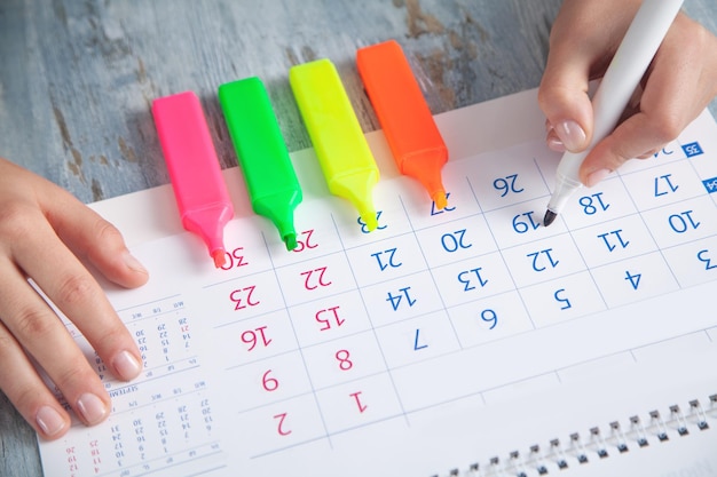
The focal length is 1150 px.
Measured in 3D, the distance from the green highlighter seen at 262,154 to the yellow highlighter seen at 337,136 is 4.0 centimeters.
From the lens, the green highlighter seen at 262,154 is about 59.8 centimeters away.
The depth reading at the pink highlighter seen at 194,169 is 59.4 centimeters.
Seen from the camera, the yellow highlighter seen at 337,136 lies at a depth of 60.2 centimeters.
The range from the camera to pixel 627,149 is 55.4 centimeters.
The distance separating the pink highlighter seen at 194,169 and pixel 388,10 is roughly 16.1 centimeters.
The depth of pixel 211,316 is 56.1 centimeters.
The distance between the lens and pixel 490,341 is 54.6 centimeters.
